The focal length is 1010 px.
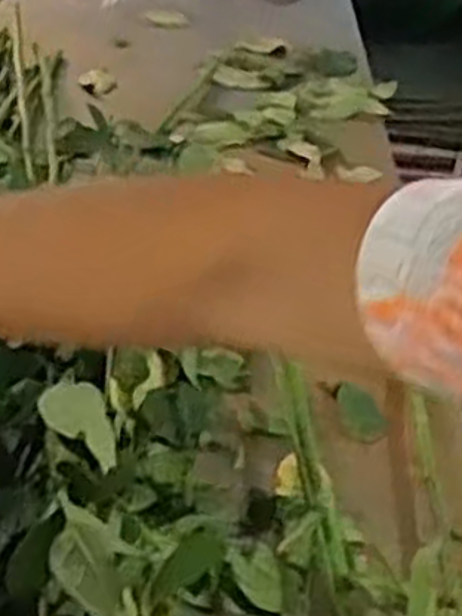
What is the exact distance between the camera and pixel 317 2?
1.356 m

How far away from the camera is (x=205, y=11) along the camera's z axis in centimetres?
139.7

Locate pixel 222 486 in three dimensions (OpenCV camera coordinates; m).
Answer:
(-0.006, 0.112, 0.649)

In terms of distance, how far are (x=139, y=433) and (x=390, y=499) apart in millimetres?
164

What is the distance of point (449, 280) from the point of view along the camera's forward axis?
281mm

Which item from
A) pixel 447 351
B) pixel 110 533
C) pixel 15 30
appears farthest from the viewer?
pixel 15 30

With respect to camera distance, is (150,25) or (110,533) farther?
(150,25)

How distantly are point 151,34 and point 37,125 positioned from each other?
311 millimetres

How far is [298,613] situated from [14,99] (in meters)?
0.572

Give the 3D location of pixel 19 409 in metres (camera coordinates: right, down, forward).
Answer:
(-0.124, 0.059, 0.593)

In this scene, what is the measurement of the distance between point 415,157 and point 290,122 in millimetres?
920

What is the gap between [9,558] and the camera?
503 millimetres

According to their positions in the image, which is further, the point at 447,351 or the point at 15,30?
the point at 15,30

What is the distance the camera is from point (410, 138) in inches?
75.73

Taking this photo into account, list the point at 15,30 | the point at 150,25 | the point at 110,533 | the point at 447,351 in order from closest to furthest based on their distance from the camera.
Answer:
the point at 447,351 < the point at 110,533 < the point at 15,30 < the point at 150,25

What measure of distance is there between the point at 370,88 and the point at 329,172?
0.662 ft

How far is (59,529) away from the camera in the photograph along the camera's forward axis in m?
0.495

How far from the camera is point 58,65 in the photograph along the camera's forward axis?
1.073 m

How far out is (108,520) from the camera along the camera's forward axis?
0.547 meters

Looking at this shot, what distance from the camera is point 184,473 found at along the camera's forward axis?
618 mm

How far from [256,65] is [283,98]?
86 millimetres

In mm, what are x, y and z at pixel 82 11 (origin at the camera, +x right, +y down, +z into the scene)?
(-200, -399, 1319)

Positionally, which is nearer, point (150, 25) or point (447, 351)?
point (447, 351)
